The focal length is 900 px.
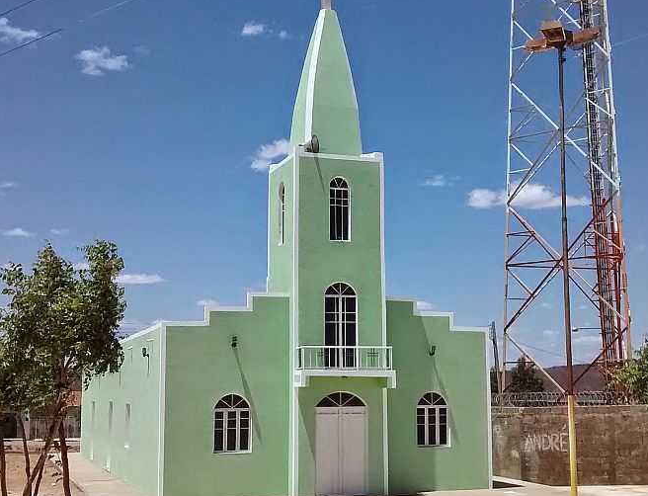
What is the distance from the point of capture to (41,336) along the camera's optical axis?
13.8 meters

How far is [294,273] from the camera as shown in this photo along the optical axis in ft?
78.5

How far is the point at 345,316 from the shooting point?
957 inches

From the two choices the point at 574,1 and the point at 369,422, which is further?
the point at 574,1

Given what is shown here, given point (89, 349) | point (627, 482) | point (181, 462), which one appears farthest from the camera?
point (627, 482)

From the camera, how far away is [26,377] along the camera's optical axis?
15162 mm

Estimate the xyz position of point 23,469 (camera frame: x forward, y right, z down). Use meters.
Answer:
(36.61, -12.30, 9.07)

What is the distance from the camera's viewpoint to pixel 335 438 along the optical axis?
78.1ft

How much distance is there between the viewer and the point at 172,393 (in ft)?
74.8

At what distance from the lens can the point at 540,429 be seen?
2794 cm

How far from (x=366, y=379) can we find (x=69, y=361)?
11520mm

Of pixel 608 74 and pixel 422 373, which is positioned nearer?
pixel 422 373

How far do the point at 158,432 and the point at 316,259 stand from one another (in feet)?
20.0

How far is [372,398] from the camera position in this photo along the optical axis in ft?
79.6

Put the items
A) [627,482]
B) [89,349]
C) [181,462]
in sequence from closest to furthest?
1. [89,349]
2. [181,462]
3. [627,482]

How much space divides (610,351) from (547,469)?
6261 mm

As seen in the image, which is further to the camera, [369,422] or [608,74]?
[608,74]

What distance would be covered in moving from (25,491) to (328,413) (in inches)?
420

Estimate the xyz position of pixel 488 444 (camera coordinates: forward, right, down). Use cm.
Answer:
(2570, 470, 560)

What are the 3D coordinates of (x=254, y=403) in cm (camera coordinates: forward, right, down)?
(2352, -183, 408)

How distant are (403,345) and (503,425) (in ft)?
19.7

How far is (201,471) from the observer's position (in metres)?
22.8

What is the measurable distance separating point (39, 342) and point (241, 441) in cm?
1046
